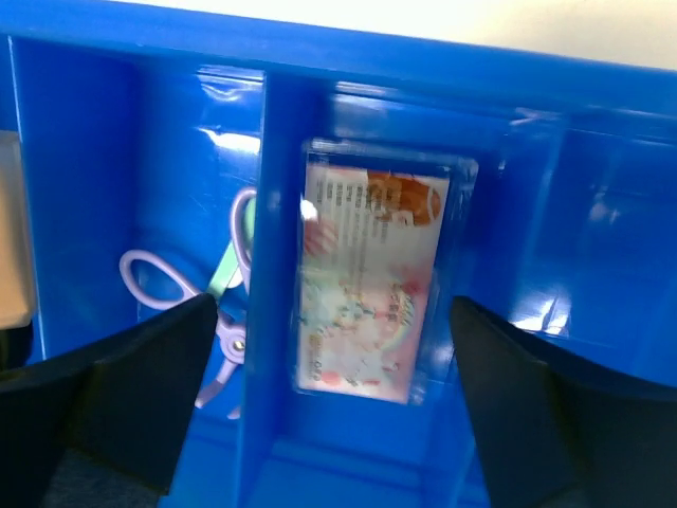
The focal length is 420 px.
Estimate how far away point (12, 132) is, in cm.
13.9
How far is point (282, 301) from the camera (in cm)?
17.1
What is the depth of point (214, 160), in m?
0.183
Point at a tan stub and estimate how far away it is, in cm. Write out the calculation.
Position in the image: (17, 290)
Edges: (17, 135), (17, 326)
Apparent span = 326 − 135 = 191 px
Physical span ≈ 6.9 cm
Depth = focal length × physical span ÷ apparent span = 420 × 6.9 ÷ 191 = 15.2 cm
